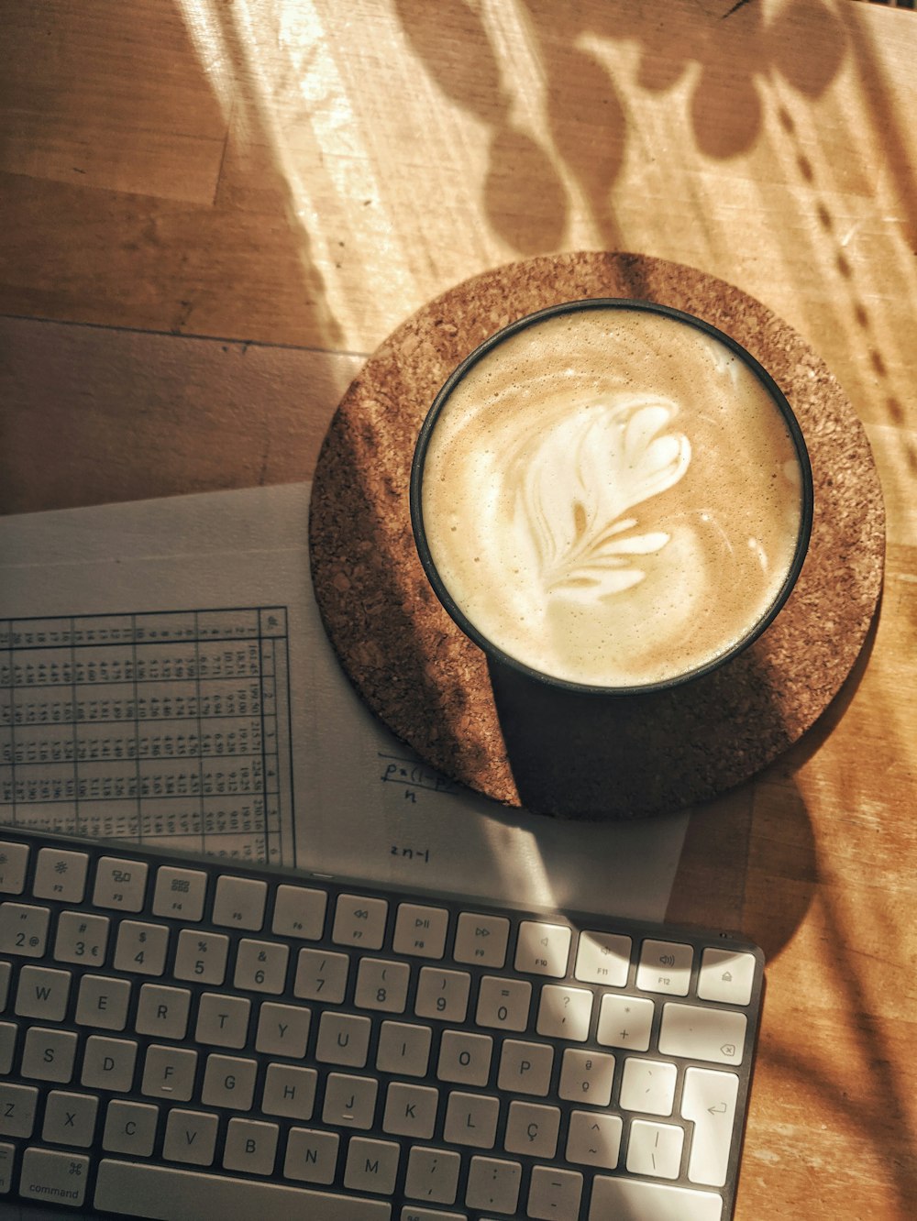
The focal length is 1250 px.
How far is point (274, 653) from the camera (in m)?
0.394
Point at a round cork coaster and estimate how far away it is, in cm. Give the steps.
Location: (514, 706)
Edge pixels: (319, 471), (846, 672)
Size in pixels = √((846 - 319)² + (672 - 471)²) = 564 px
True size ≈ 17.4 cm
Distance = focal length · true size / size in pixels = 1250 · 17.4 / 564 = 38.6 cm
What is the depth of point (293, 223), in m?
0.399
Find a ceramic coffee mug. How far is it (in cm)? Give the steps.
Location: (612, 496)
Edge pixels: (418, 445), (806, 547)
Size in pixels = √((806 - 418)² + (547 - 445)²) = 401 px
True size ≈ 11.3 cm
Distance = focal length · true size / size in pixels = 1250 · 11.3 / 401 = 35.2 cm
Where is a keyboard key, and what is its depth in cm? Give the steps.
Location: (710, 1122)
Edge pixels: (710, 1069), (710, 1186)
Size in pixels = 1186 - 1069 = 117 px
True size ≈ 3.5 cm
Distance = focal length · true size / size in pixels = 1250 · 3.5 / 117 = 37.4 cm
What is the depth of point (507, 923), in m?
0.382
